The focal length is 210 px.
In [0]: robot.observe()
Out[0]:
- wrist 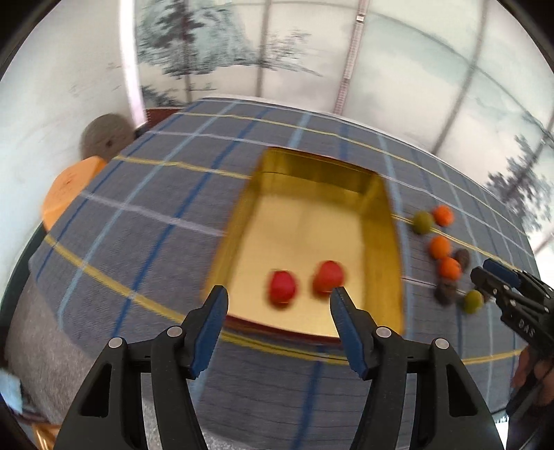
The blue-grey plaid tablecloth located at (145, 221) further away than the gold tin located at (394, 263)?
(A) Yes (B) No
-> A
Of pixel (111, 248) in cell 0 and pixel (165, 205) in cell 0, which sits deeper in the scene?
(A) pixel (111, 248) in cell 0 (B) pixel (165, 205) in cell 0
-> B
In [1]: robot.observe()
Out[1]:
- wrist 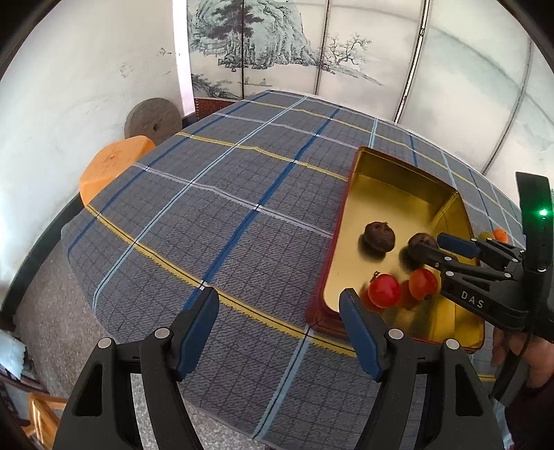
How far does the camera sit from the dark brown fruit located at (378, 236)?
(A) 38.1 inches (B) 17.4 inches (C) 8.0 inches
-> C
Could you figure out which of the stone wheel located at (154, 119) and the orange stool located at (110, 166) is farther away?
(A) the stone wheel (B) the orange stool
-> A
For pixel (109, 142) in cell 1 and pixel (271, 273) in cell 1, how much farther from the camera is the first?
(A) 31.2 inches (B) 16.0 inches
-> A
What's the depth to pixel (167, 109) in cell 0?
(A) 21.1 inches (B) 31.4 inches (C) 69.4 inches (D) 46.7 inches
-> D
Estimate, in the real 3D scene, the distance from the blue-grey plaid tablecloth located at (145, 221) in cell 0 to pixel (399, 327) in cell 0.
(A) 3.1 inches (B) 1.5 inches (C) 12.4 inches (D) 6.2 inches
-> C
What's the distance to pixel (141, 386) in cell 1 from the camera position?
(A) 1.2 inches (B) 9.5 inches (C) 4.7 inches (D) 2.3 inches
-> C
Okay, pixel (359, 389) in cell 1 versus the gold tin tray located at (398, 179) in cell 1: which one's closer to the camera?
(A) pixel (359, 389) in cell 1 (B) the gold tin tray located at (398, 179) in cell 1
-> A
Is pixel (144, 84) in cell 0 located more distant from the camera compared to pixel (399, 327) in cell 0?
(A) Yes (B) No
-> A
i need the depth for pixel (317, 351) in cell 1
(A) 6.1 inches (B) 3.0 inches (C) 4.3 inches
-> A
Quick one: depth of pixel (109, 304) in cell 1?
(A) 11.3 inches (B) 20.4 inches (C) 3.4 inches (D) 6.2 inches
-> D
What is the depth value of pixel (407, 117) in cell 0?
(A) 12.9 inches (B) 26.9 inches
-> B
